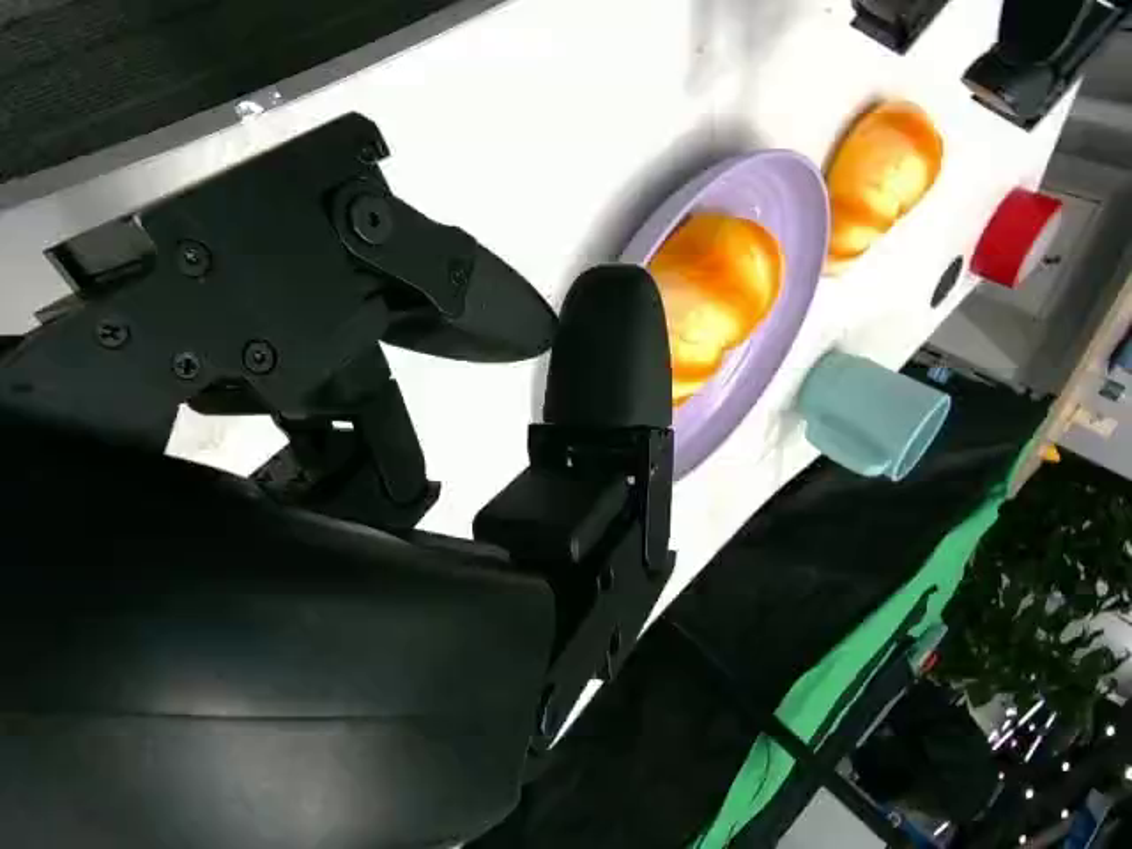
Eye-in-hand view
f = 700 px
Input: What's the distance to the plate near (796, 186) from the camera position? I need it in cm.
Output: 35.5 cm.
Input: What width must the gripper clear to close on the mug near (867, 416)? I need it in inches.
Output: 4.4 in.
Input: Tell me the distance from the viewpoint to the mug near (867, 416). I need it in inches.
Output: 20.7 in.
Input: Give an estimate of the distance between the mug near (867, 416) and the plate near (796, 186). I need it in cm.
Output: 23.4 cm.
